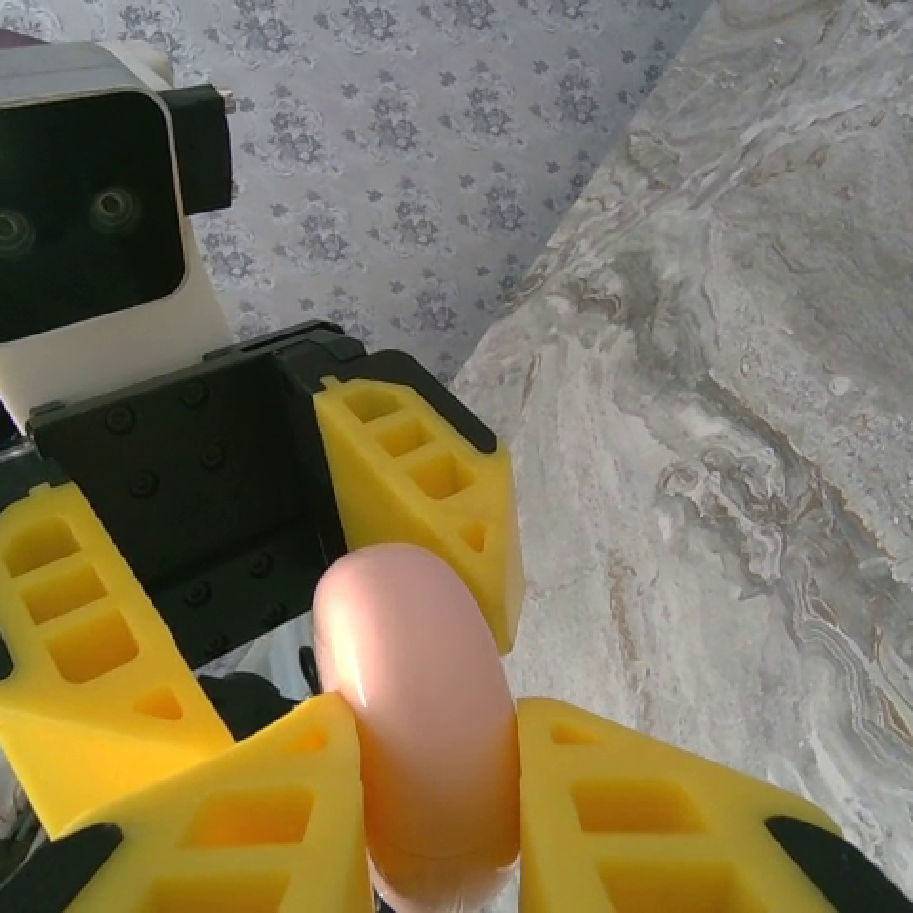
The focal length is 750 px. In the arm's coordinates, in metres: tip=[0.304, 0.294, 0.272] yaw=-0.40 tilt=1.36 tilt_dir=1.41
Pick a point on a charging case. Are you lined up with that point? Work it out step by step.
Charging case: at (410, 656)
Spot straight below the gripper: (442, 737)
Offset right in the picture ~ 0.010 m, after correcting for the viewing angle (in raw pixels, the point is left of the landing spot)
Offset up in the picture ~ 0.002 m
Picture right, in the arm's axes = (cos(yaw), sin(yaw)) = (cos(-0.40), sin(-0.40)) = (0.921, -0.389)
Picture up, in the arm's axes = (-sin(yaw), cos(yaw)) = (0.389, 0.921)
Move = offset right * picture right + offset up * picture up = 0.010 * (0.921, -0.389) + 0.002 * (0.389, 0.921) = (0.010, -0.002) m
Goal = tip + move = (0.304, 0.294) + (0.010, -0.002) = (0.314, 0.292) m
Distance to move = sqrt(0.010**2 + (-0.002)**2) = 0.010 m
Lined up (within 0.02 m)? 0.010 < 0.02, so yes
